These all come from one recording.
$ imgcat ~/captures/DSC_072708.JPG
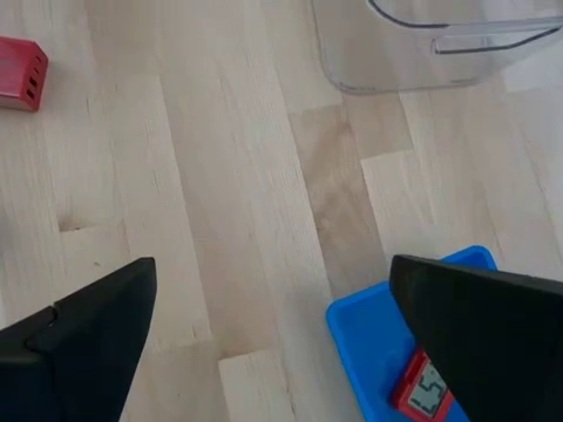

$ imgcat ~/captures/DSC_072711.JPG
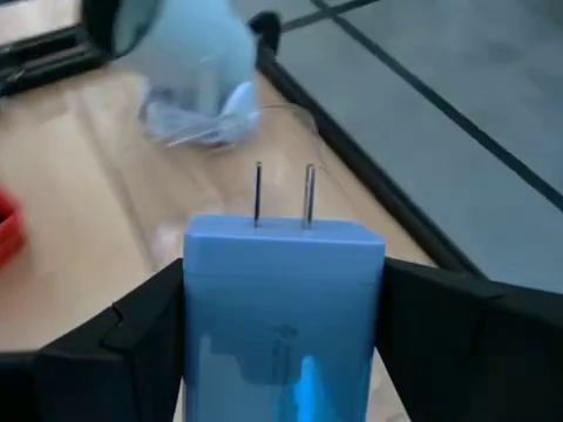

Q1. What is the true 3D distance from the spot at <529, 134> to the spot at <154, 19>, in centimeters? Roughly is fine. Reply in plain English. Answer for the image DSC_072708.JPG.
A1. Just about 32 centimetres.

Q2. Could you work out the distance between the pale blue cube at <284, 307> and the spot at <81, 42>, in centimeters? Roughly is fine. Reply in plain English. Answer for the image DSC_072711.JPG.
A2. 54 centimetres

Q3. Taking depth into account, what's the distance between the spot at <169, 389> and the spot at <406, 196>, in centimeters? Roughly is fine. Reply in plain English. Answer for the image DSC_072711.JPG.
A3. Around 38 centimetres, point to point.

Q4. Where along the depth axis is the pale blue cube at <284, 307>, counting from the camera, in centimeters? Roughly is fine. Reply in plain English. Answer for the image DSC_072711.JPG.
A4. 8 centimetres or so.

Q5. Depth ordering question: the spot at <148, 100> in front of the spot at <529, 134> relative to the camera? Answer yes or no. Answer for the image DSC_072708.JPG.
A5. yes

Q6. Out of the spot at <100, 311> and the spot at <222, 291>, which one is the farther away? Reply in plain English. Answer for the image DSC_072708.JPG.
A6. It would be the spot at <222, 291>.

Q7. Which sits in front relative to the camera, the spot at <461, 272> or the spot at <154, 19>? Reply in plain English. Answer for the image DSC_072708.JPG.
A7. Going with the spot at <461, 272>.

